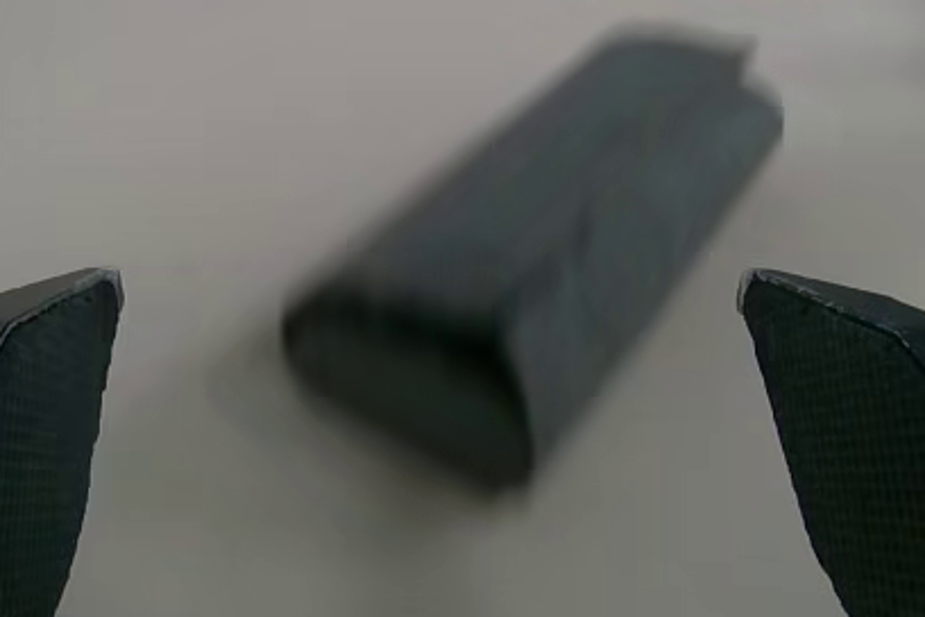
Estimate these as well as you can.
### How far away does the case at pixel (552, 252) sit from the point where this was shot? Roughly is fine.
18 centimeters.

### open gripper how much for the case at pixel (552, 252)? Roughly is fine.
Probably around 6 centimeters.

